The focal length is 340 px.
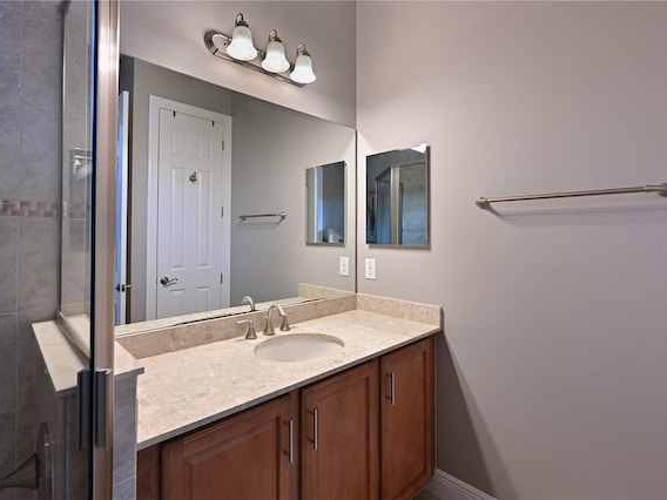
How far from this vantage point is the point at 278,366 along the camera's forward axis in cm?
120

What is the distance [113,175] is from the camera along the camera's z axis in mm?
610

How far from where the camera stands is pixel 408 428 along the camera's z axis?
154 centimetres

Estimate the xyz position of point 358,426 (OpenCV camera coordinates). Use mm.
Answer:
(95, 672, 1307)

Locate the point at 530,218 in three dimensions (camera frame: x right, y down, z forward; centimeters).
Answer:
(81, -13, 144)

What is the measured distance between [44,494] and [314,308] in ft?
4.02

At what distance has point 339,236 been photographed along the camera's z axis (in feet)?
6.79

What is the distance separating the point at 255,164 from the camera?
168 cm

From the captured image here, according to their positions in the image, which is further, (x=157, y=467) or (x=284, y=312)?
(x=284, y=312)

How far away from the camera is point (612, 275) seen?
4.13 ft

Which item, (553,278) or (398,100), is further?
(398,100)

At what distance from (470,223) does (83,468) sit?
61.8 inches

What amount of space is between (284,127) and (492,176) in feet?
3.44

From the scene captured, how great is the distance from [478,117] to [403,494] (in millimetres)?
1717

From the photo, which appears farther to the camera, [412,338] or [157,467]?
[412,338]

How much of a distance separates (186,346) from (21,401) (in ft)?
1.77

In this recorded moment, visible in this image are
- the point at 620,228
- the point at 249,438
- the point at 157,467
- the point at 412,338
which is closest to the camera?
the point at 157,467

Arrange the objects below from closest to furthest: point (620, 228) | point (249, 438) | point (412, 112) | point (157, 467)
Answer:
point (157, 467) → point (249, 438) → point (620, 228) → point (412, 112)

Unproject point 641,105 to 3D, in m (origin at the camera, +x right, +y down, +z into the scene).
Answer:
(1.05, -0.50, 1.19)

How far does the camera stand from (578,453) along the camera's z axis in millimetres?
1339

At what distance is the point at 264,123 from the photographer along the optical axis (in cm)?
171

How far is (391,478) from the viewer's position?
56.9 inches

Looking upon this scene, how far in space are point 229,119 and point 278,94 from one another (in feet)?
1.09
